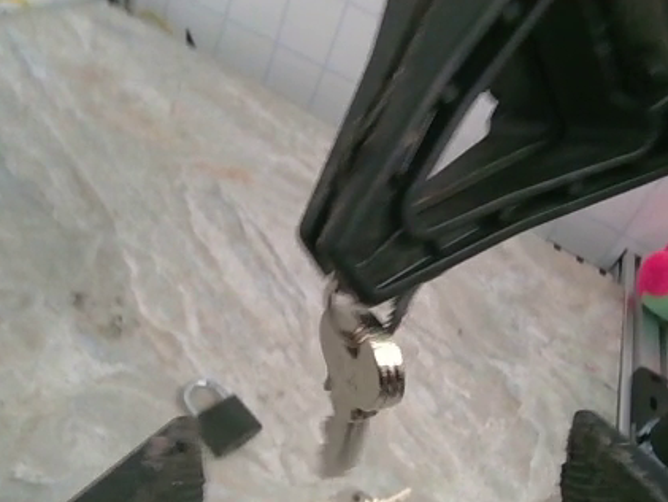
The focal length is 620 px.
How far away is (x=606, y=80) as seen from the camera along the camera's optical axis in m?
0.110

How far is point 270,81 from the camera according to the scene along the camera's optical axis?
2.688 feet

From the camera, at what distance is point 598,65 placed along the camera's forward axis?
0.109 metres

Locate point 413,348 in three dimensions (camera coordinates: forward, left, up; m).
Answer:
(0.491, -0.063, -0.077)

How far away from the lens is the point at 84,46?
2.200 ft

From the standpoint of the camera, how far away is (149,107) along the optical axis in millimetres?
625

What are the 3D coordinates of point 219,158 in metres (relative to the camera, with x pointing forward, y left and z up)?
(0.598, 0.108, 0.088)

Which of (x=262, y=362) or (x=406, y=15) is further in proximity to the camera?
(x=262, y=362)

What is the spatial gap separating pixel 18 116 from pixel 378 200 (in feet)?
1.780

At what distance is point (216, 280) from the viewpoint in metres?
0.479

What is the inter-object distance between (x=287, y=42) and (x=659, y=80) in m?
0.723

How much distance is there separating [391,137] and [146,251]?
0.413 meters

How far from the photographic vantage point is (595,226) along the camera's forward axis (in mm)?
718

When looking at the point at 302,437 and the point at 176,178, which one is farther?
the point at 176,178

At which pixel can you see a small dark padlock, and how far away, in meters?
[221, 415], 0.382 meters

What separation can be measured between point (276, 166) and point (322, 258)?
537mm

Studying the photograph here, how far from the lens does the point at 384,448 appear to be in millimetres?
412

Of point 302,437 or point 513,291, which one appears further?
point 513,291

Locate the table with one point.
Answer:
[11, 169]
